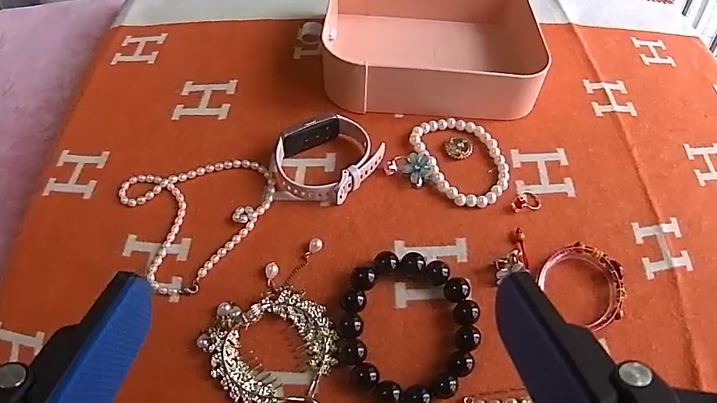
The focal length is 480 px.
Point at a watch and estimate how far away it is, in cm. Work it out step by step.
Position in the image: (309, 135)
Endpoints: (286, 130), (358, 186)
Span in the image = sqrt((358 - 286)**2 + (186 - 130)**2) = 91 px
Physical span ~ 6.3 cm
Distance from the camera = focal length * physical span / span in the image = 480 * 6.3 / 91 = 33.2 cm
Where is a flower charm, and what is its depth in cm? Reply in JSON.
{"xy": [417, 170], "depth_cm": 31.6}
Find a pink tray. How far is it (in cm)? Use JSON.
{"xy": [422, 47], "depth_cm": 41.6}
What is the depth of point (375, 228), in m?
0.301
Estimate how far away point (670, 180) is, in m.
0.311
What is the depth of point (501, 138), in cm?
34.8
